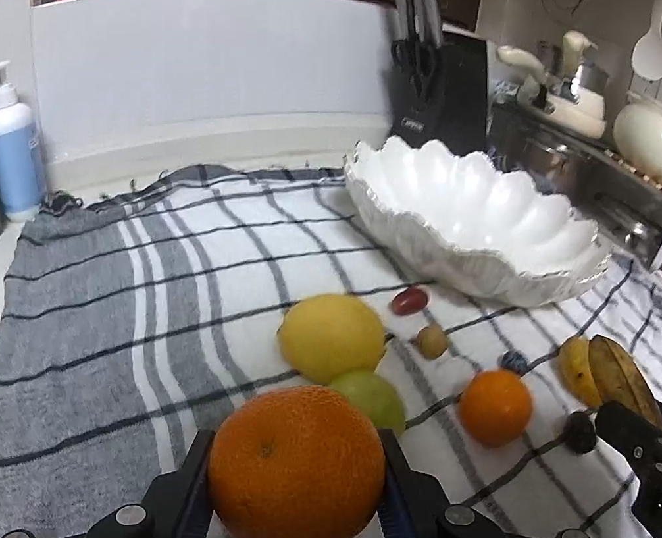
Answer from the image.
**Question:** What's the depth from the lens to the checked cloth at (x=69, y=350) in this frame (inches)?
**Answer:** I'd say 9.0 in.

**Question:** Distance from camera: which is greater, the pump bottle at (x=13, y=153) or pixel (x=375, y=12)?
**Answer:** Looks like pixel (x=375, y=12).

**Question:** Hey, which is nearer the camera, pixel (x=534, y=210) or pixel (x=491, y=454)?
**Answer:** Pixel (x=491, y=454) is in front.

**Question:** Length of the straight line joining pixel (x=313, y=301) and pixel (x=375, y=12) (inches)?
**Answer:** approx 20.5 in

